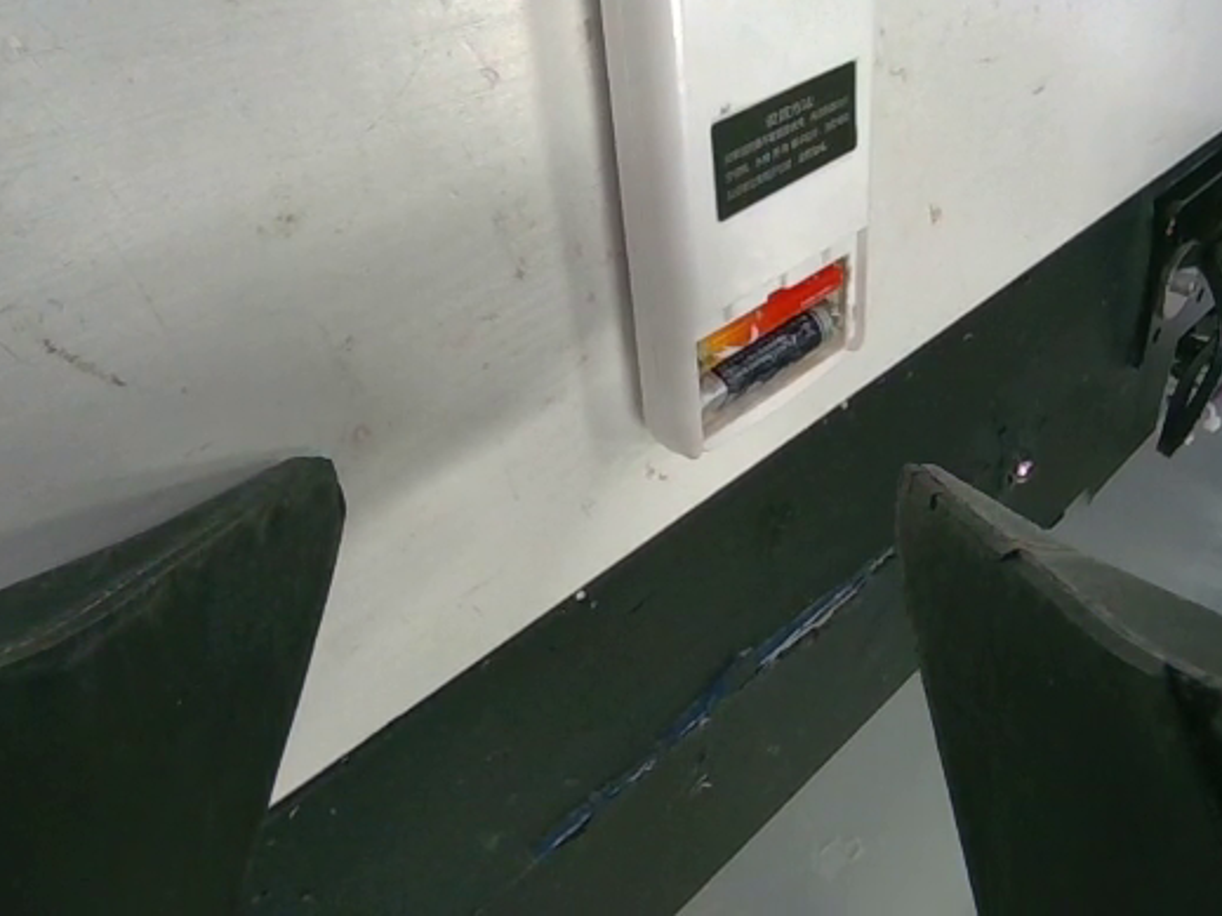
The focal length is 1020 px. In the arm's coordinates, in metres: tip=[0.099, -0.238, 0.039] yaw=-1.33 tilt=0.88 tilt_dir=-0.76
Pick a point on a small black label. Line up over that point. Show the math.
Small black label: at (789, 133)
Spot straight below the gripper: (481, 404)
Error right in the picture ~ 0.053 m
Error up in the picture ~ 0.040 m
Picture right, in the arm's axes = (cos(yaw), sin(yaw)) = (cos(-1.33), sin(-1.33)) = (0.238, -0.971)
Picture up, in the arm's axes = (-sin(yaw), cos(yaw)) = (0.971, 0.238)
Move = error right * picture right + error up * picture up = 0.053 * (0.238, -0.971) + 0.040 * (0.971, 0.238) = (0.051, -0.042) m
Target = tip + move = (0.099, -0.238) + (0.051, -0.042) = (0.150, -0.280) m
Distance to move = sqrt(0.051**2 + (-0.042)**2) = 0.066 m
Lined up to begin with (within 0.02 m)? 0.066 >= 0.02, so no
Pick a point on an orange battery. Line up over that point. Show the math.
Orange battery: at (797, 297)
Spot straight below the gripper: (481, 404)
Error right in the picture ~ 0.064 m
Error up in the picture ~ 0.005 m
Picture right, in the arm's axes = (cos(yaw), sin(yaw)) = (cos(-1.33), sin(-1.33)) = (0.238, -0.971)
Picture up, in the arm's axes = (-sin(yaw), cos(yaw)) = (0.971, 0.238)
Move = error right * picture right + error up * picture up = 0.064 * (0.238, -0.971) + 0.005 * (0.971, 0.238) = (0.020, -0.061) m
Target = tip + move = (0.099, -0.238) + (0.020, -0.061) = (0.119, -0.299) m
Distance to move = sqrt(0.020**2 + (-0.061)**2) = 0.064 m
Lined up to begin with (within 0.02 m)? 0.064 >= 0.02, so no
